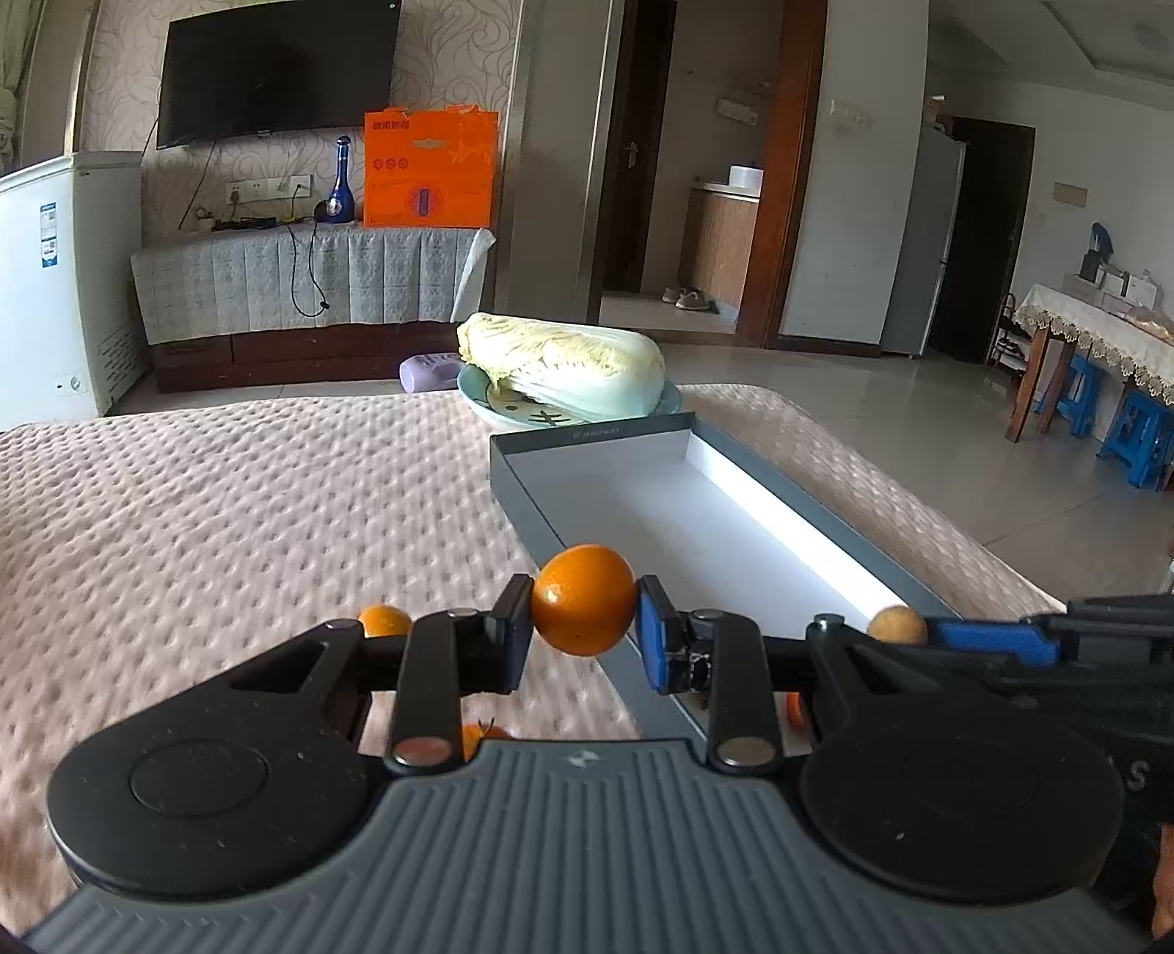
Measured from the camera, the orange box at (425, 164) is 143.5 cm away.
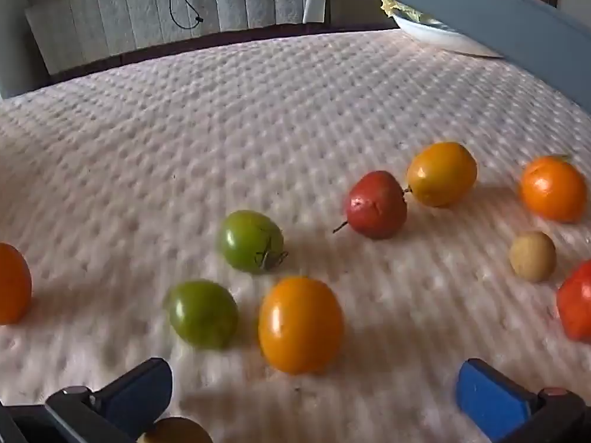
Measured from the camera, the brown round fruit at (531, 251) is 17.3 cm away.
